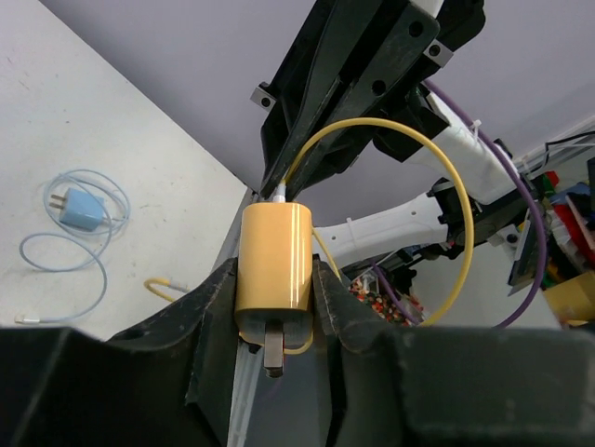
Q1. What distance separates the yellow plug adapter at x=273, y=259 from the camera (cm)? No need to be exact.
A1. Approximately 13 cm.

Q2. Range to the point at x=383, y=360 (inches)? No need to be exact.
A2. 2 in or so.

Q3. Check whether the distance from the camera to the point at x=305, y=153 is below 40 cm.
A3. yes

